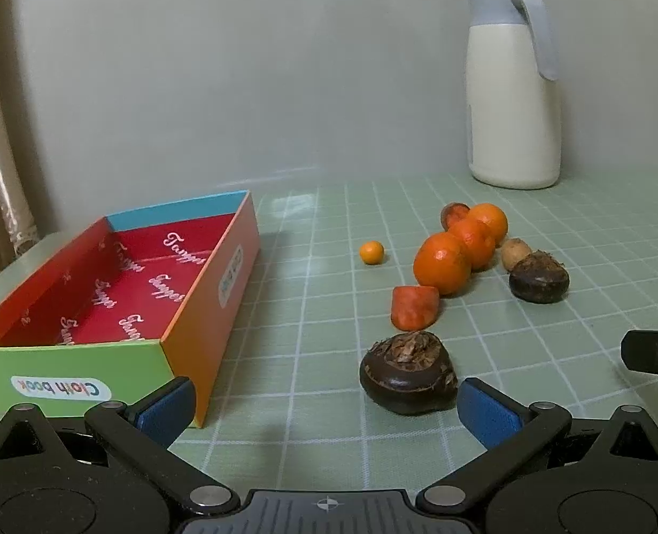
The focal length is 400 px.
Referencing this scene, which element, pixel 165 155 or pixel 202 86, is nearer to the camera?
pixel 202 86

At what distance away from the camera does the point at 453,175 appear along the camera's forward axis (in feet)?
1.783

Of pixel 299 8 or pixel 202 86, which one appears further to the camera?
pixel 202 86

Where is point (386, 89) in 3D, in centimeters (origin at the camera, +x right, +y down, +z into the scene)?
(8.4, -26.0, 53.9)

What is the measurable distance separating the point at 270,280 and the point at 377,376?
170 mm

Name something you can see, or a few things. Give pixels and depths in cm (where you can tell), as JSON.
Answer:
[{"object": "tan nut", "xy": [516, 253], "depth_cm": 27.4}, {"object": "colourful open box", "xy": [125, 300], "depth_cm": 32.2}, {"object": "tiny kumquat", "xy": [372, 252], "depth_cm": 32.5}, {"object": "grey lid", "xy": [492, 6], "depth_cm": 37.7}, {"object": "dark brown water chestnut", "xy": [407, 372]}]

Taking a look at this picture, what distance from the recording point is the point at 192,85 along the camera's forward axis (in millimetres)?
545

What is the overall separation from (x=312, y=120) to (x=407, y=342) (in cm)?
45.8

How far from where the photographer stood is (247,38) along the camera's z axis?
513 mm

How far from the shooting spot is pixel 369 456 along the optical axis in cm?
16.5

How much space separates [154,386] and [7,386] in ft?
0.382

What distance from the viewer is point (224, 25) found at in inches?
19.81

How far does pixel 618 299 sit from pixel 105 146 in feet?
2.397

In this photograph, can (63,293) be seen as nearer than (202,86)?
Yes

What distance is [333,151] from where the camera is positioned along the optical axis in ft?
1.915

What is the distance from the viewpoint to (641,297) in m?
0.232

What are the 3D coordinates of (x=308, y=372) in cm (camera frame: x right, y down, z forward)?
(-1.2, 6.1, 22.3)

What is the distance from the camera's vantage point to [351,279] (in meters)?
0.316
